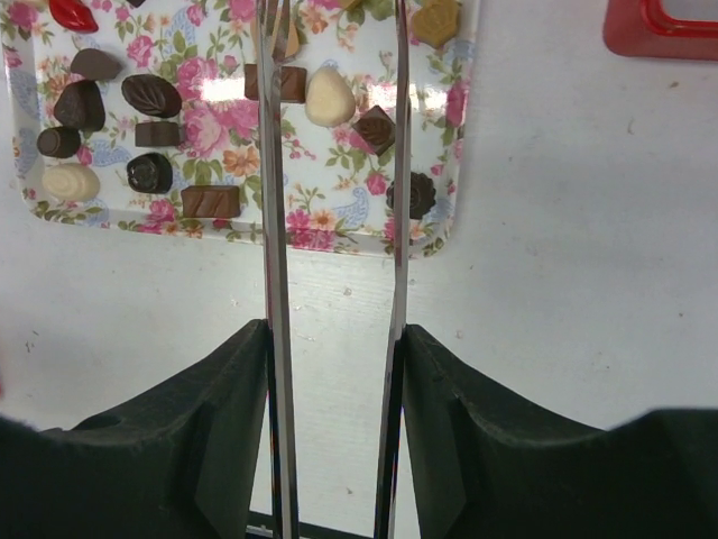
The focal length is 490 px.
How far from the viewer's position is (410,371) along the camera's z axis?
0.391ft

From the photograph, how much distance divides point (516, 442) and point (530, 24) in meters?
0.277

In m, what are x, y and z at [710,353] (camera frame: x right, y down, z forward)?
(0.213, 0.051, 0.299)

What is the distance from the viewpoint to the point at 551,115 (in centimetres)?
28.0

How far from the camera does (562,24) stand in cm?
26.7

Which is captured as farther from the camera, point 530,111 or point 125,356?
point 125,356

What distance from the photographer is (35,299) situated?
1.210ft

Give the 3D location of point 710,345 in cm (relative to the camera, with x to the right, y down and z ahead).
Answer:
(21.2, 4.6, 29.8)

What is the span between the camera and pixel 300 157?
305 mm

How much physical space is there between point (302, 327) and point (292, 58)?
17.3 centimetres

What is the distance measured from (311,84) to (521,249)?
0.160 m

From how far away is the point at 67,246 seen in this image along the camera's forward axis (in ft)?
1.157

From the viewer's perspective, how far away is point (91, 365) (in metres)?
0.376

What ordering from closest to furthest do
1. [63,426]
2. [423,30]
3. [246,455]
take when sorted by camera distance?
[246,455] → [423,30] → [63,426]

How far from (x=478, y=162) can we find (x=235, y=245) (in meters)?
0.168

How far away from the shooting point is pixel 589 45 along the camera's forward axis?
26.8 cm

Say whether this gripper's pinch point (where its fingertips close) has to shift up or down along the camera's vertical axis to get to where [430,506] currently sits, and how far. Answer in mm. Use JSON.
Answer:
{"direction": "down", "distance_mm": 28}

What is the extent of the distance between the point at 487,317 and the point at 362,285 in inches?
3.25

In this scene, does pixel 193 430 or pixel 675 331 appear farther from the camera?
pixel 675 331

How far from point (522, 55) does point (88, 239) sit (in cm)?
31.5

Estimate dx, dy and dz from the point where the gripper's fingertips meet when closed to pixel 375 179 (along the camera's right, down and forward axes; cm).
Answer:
(1.8, -7.4, 15.3)

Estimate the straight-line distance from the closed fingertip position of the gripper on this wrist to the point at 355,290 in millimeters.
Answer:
176

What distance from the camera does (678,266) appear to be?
289 mm

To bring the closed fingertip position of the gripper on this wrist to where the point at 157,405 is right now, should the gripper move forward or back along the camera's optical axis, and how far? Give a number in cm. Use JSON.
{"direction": "back", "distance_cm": 6.9}

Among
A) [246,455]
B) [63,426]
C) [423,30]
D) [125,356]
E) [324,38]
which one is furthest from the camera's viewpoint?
[63,426]

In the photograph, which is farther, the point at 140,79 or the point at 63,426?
the point at 63,426

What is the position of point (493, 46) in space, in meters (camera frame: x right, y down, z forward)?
(0.075, -0.126, 0.275)
